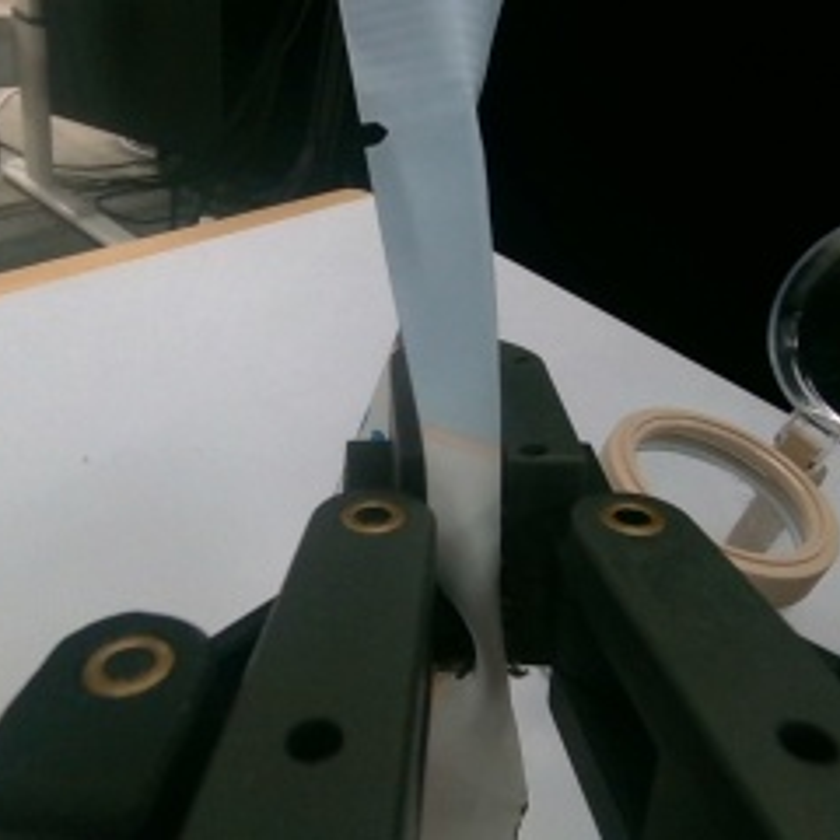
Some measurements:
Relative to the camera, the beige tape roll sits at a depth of 226 mm.
